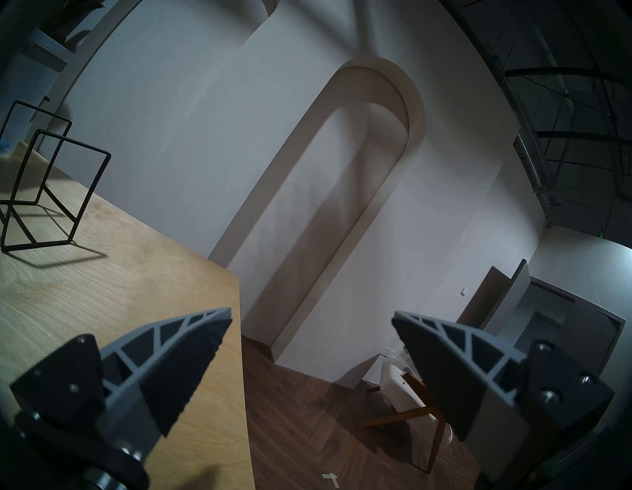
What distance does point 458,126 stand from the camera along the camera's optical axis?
66.61 inches

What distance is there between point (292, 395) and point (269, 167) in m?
1.481

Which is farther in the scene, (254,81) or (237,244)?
(237,244)

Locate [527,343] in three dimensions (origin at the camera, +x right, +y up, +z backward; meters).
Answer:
(4.034, -1.855, -3.777)

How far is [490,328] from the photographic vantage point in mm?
2481

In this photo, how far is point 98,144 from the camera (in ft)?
3.832

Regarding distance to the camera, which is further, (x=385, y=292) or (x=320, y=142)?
(x=385, y=292)

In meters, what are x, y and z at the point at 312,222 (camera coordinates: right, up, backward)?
(0.000, 0.158, -1.726)

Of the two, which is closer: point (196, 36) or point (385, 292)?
point (196, 36)

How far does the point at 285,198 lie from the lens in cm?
162.1

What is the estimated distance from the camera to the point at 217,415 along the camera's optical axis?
0.729 feet

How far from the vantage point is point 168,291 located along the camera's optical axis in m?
0.356

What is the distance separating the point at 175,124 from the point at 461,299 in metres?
3.042

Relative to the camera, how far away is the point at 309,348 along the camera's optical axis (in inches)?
69.46

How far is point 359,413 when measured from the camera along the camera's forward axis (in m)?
1.712

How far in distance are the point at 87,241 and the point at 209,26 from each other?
1587mm

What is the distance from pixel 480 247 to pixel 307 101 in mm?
2311
